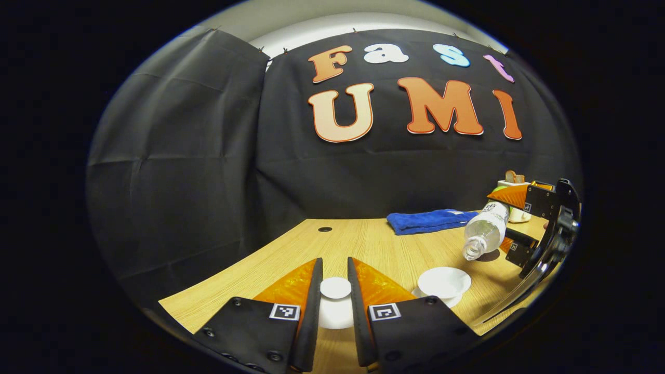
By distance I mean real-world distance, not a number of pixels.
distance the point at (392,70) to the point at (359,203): 79.9 centimeters
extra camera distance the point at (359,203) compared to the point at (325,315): 69.8 centimeters
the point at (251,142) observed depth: 77.8 centimeters
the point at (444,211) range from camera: 58.3 centimeters
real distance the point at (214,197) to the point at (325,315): 68.2 centimeters
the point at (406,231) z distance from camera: 54.6 centimeters
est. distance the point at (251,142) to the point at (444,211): 100.2 centimeters
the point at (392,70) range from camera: 59.3 centimeters
